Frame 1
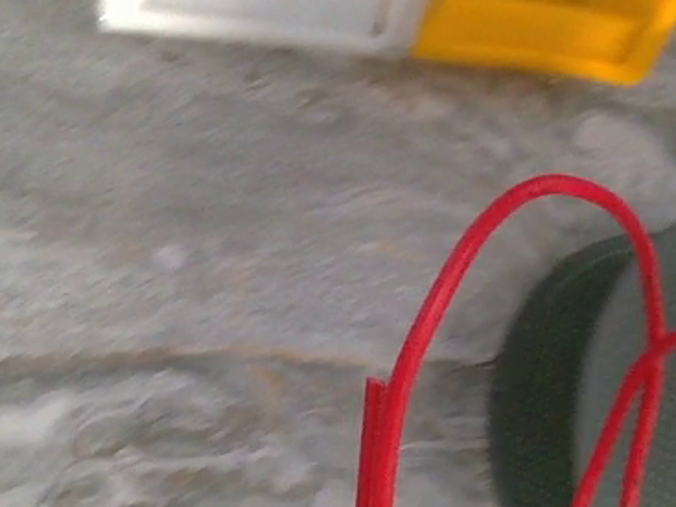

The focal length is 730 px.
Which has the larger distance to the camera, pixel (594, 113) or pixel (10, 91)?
Pixel (594, 113).

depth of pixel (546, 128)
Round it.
14 in.

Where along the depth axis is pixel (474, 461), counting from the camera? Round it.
12 in.

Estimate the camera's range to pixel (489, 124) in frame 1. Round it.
14 in.

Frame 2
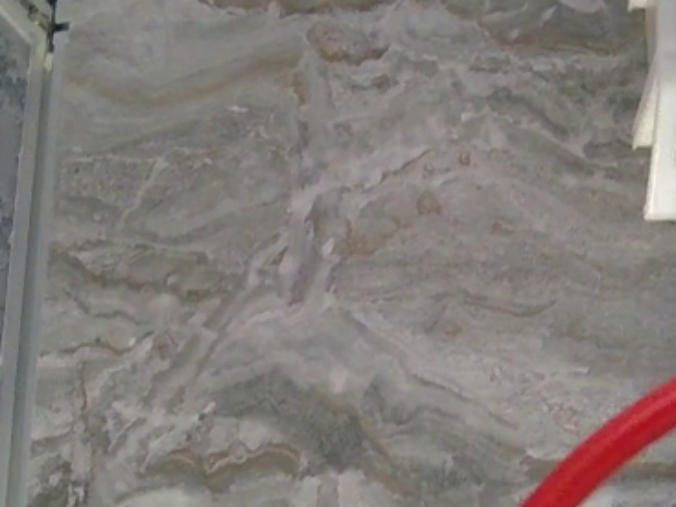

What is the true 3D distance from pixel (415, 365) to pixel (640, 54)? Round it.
9 in.

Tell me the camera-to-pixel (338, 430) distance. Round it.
15 in.

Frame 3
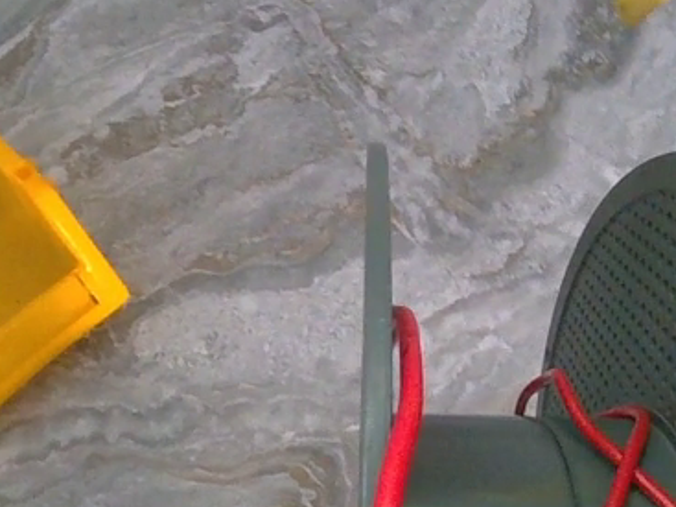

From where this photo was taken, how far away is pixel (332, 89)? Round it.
18 in.

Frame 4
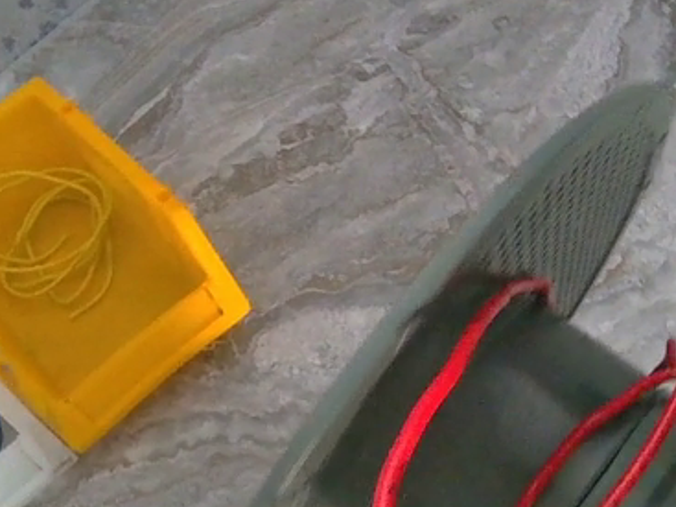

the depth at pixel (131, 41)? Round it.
22 in.

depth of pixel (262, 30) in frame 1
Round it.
11 in.

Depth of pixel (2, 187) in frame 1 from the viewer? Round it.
11 in.

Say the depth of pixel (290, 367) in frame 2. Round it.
15 in.

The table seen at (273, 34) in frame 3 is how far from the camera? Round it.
19 in.

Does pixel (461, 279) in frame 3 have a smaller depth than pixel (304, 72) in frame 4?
Yes.

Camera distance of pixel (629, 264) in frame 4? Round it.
17 in.

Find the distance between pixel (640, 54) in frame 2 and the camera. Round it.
16 in.

